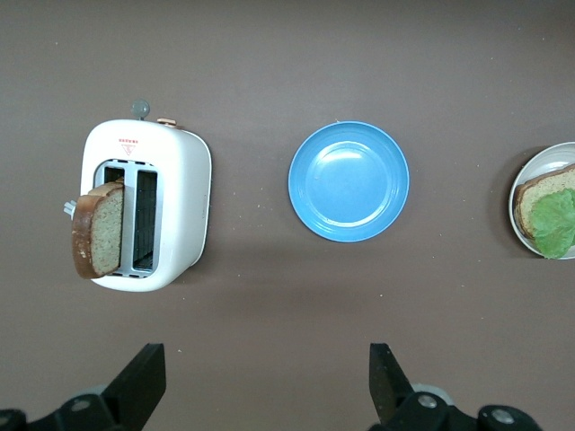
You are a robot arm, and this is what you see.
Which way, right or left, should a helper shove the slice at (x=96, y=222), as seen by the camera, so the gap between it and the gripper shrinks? right
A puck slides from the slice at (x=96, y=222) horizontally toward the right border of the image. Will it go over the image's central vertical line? yes
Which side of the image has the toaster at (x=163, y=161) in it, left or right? left
